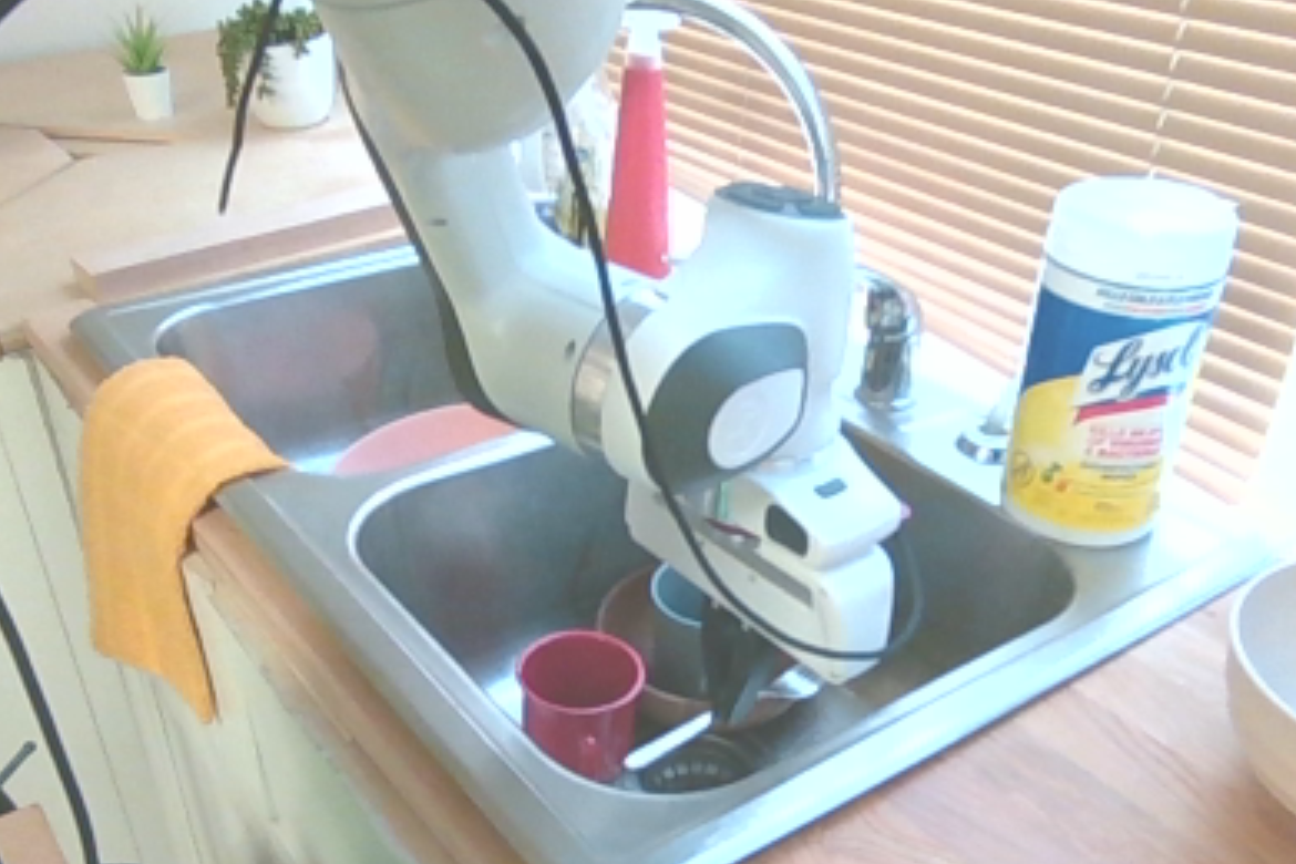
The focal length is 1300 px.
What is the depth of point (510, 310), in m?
0.643
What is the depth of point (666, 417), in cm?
59.5
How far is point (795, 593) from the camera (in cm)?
73.5
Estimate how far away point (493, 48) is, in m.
0.426
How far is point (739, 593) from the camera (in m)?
0.775
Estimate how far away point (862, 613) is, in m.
0.713
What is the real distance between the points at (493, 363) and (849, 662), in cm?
25.5
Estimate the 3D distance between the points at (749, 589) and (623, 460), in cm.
17.3
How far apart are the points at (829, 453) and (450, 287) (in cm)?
22.6
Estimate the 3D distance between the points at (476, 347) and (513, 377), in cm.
2.6
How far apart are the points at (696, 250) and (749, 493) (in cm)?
13.6
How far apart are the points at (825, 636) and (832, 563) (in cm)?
4.8
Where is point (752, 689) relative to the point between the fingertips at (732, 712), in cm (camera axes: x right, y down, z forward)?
1.1, -1.7, -2.4
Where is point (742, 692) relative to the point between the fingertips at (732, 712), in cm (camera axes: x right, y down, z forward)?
0.4, -1.5, -3.0
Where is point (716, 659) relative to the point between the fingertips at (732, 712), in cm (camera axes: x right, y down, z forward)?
-1.3, -3.6, -2.7
